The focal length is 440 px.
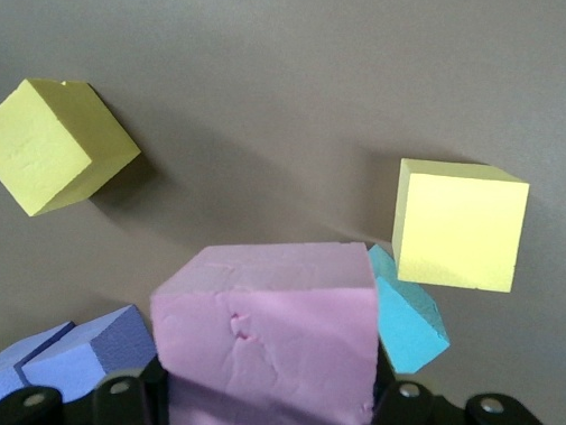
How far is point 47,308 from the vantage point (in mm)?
366

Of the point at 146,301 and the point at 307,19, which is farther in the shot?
the point at 146,301

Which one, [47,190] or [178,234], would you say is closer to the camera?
[47,190]

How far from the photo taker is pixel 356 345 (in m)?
0.11

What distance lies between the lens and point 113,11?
29.6 centimetres

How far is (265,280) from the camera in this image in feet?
0.40

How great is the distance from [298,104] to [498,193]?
0.14 m

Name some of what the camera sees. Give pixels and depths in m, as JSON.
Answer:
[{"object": "pink block", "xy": [268, 349], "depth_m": 0.116}, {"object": "purple cube", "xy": [56, 360], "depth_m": 0.301}]

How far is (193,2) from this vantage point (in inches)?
11.20

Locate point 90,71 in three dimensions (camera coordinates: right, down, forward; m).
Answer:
(-0.137, -0.100, 0.310)

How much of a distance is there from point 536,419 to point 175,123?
0.27 meters

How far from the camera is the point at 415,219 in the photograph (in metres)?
0.23

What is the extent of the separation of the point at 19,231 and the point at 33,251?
0.062 ft

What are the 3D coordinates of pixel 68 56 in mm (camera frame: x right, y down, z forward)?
(-152, -111, 311)

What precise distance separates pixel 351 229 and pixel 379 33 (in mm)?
130

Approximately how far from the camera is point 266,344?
116 millimetres

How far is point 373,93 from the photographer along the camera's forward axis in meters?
0.28

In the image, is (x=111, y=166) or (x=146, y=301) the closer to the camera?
(x=111, y=166)
